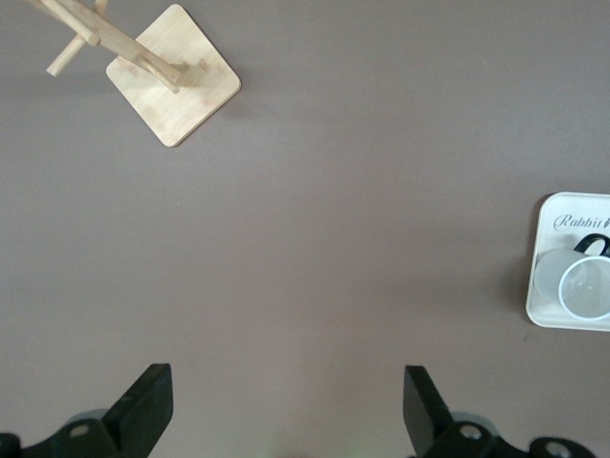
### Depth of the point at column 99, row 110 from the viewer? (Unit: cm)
65.6

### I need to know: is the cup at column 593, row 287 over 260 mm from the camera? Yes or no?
yes

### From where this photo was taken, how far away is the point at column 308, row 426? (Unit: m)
0.699

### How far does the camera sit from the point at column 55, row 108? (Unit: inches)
26.0

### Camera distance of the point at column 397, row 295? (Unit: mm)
657

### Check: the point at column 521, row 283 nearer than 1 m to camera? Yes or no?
yes

